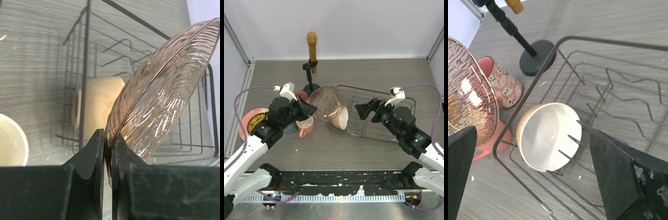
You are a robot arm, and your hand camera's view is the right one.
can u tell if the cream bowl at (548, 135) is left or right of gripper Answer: Right.
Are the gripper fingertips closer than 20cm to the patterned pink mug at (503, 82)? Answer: No.
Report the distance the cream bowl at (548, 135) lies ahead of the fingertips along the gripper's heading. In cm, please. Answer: 11.6cm.
